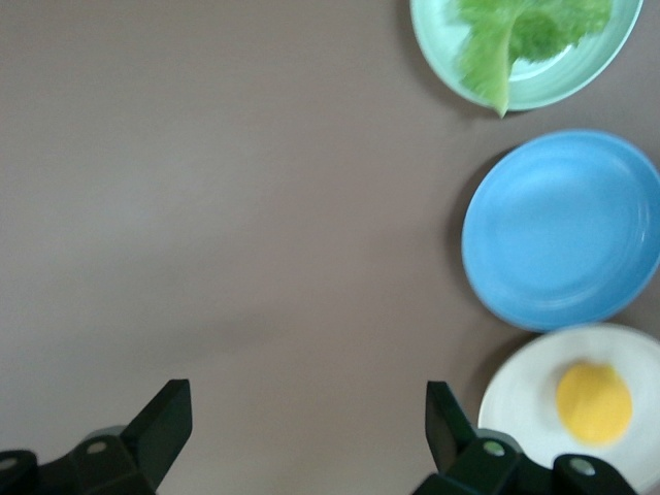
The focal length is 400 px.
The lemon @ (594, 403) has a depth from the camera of 40.6cm.
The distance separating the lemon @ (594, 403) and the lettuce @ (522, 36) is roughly 36.7cm.
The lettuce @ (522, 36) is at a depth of 35.8cm.
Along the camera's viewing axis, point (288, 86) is 38.7cm out.
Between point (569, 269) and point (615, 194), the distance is 8.5cm.
